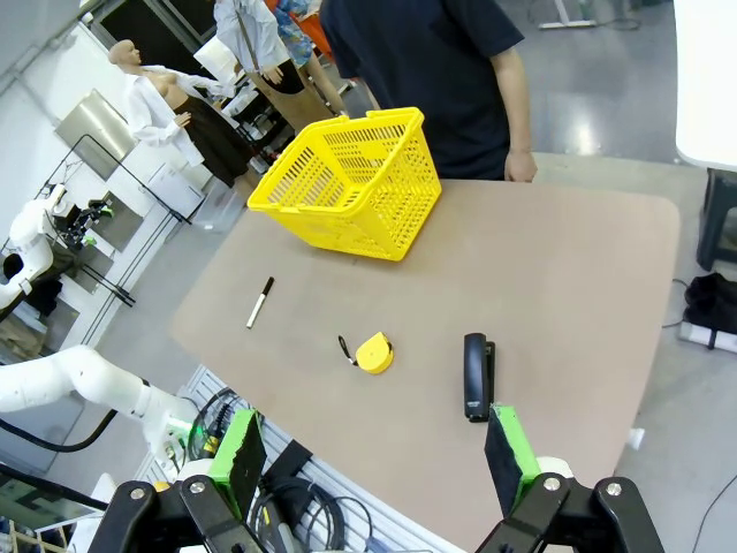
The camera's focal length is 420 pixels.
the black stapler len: 0.116 metres.
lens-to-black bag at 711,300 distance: 1.099 metres.
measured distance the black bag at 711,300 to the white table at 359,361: 1.277 metres.
